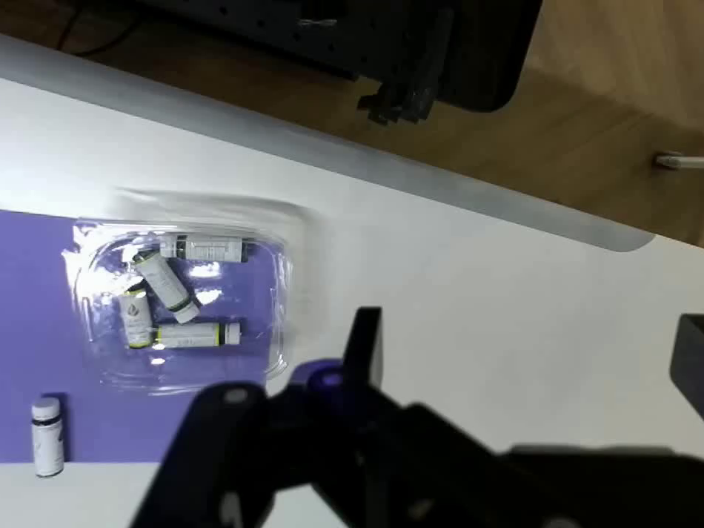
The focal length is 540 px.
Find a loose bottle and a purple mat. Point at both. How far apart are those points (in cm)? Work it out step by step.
Loose bottle: pixel (49, 440), depth ~ 53.8 cm
Purple mat: pixel (11, 334), depth ~ 51.5 cm
Difference in the image plane ~ 11.0 cm
Depth difference = 53.8 - 51.5 = 2.3 cm
Straight-line distance = sqrt(difference in the image plane**2 + depth difference**2) = sqrt(11.0**2 + 2.3**2) = 11.2 cm
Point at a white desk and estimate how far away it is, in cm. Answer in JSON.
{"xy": [470, 296], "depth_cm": 65.2}
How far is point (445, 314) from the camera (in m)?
0.649
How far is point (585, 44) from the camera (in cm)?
147.3
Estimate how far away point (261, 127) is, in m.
0.545
